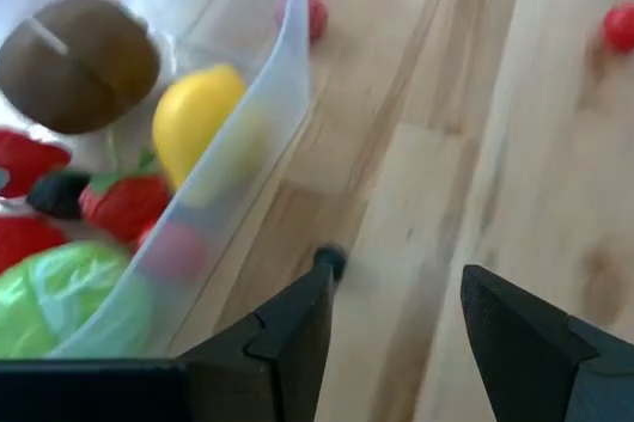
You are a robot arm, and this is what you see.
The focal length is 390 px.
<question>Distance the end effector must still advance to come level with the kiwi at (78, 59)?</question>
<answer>Approx. 7.3 cm.</answer>
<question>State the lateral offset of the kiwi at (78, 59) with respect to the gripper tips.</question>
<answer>Looks like 13.0 cm to the left.</answer>
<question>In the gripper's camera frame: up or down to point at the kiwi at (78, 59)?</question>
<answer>Direction: up.</answer>
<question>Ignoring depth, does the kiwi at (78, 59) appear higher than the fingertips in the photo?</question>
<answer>Yes.</answer>
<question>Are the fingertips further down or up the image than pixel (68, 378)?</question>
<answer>The fingertips are further up in the image.</answer>
